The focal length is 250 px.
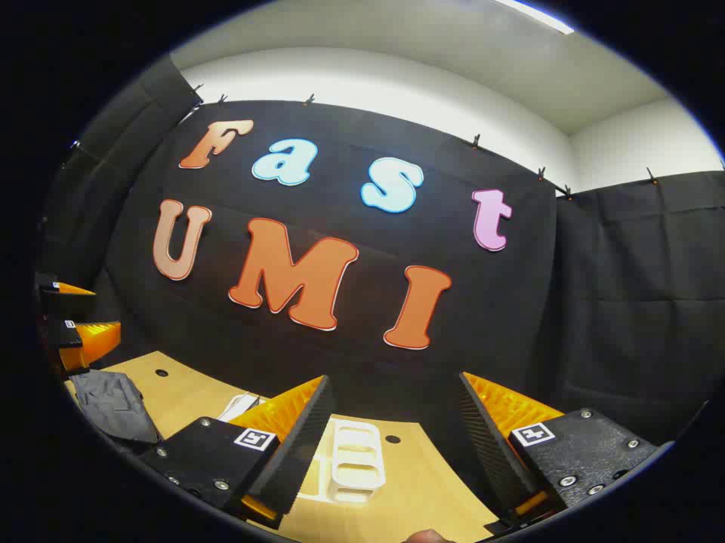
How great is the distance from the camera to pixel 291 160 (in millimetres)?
770

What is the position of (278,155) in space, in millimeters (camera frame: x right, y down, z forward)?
(-325, -487, 769)

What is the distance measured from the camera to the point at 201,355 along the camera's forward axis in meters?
0.723

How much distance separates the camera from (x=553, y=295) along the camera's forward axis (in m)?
0.785

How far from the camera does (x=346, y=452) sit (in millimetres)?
369

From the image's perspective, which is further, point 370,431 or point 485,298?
point 485,298

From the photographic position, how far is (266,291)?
727 millimetres

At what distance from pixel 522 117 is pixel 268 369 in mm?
2181

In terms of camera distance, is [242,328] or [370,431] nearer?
[370,431]

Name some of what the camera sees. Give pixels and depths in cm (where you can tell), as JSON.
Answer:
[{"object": "table", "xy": [424, 483]}, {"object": "schoolbag", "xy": [112, 403]}, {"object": "white rack", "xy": [357, 459], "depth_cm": 35.0}]

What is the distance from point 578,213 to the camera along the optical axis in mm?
761

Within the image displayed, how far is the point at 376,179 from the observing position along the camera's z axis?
0.784 metres

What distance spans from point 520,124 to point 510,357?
5.288 feet

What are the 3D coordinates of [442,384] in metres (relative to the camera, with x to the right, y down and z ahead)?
(0.286, 0.477, 0.771)

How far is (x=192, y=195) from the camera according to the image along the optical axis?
0.717 metres

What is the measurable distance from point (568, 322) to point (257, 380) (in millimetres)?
1227

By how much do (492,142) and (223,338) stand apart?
1.593 meters
